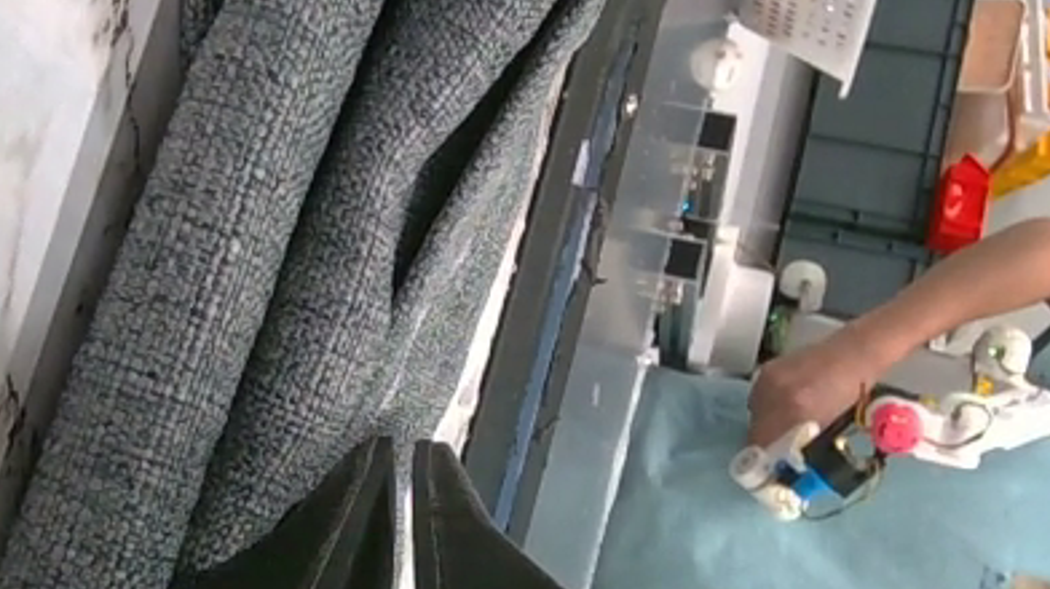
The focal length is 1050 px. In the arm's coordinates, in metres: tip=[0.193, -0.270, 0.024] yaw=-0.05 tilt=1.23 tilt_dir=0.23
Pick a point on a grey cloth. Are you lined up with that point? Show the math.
Grey cloth: at (274, 325)
Where the gripper would land if it went straight down: (302, 442)
Gap right in the picture ~ -0.025 m
Gap up in the picture ~ 0.041 m
Picture right, in the arm's axes = (cos(yaw), sin(yaw)) = (cos(-0.05), sin(-0.05)) = (0.999, -0.050)
Picture up, in the arm's axes = (-sin(yaw), cos(yaw)) = (0.050, 0.999)
Move = gap right * picture right + gap up * picture up = -0.025 * (0.999, -0.050) + 0.041 * (0.050, 0.999) = (-0.023, 0.042) m
New position = tip + move = (0.193, -0.270) + (-0.023, 0.042) = (0.170, -0.228) m
Distance to move = sqrt((-0.023)**2 + 0.042**2) = 0.048 m
Lined up (within 0.02 m)? 0.048 >= 0.02, so no
